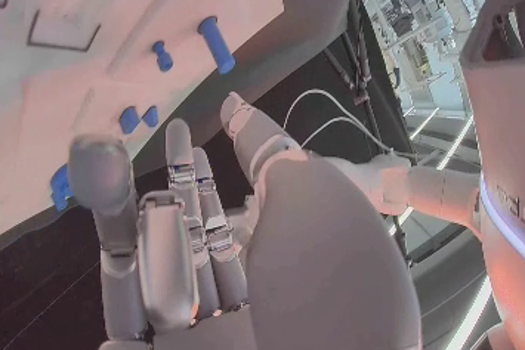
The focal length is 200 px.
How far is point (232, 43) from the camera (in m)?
0.234
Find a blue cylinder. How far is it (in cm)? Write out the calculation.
Location: (207, 28)
Edge pixels: (205, 20), (228, 71)
Size in the image = √((228 − 205)² + (71 − 20)²) = 56 px
Physical size ≈ 4.7 cm
Depth = focal length × physical size / size in the image = 200 × 4.7 / 56 = 16.8 cm
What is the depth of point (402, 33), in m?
2.305
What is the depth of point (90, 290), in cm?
57.8
